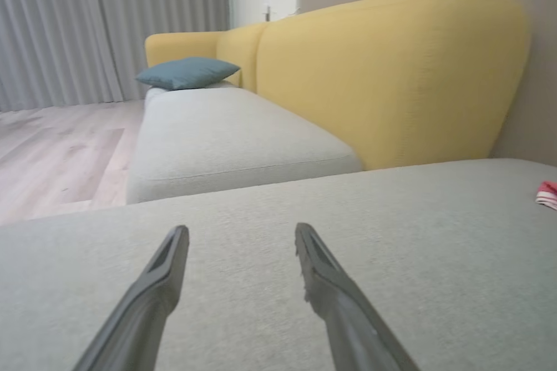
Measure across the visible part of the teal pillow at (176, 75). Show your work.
Actual size ~ 64.0 cm
Endpoints: (138, 80), (240, 68)
Apparent size = sqrt((240 - 138)**2 + (80 - 68)**2) = 103 px
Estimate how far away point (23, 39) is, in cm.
277.1
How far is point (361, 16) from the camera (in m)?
0.666
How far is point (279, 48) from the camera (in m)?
1.142
